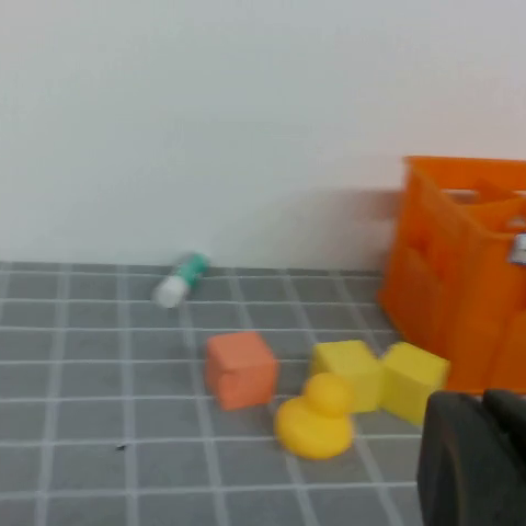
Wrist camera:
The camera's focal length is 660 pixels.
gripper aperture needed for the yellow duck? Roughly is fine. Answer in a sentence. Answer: It's about 5 centimeters across.
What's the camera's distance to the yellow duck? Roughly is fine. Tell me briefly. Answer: 43 centimeters, roughly.
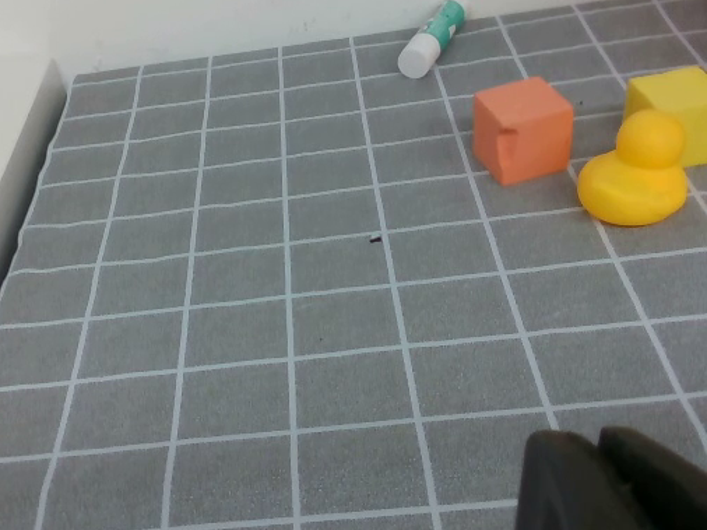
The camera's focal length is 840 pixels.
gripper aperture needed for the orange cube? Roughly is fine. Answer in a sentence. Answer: It's about 6 centimeters across.
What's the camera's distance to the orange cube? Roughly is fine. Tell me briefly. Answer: 43 centimeters, roughly.
